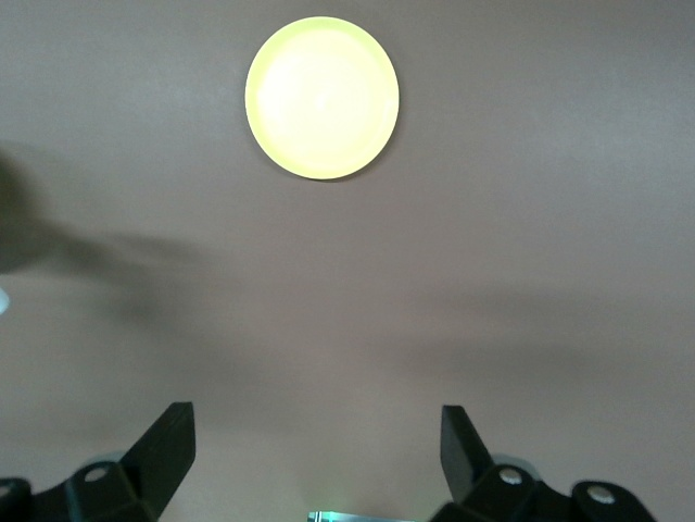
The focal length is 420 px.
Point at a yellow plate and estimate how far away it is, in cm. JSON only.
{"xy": [321, 84], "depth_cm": 51.1}
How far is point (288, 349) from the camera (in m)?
0.590
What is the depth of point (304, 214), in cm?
55.1
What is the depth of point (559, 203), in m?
0.538
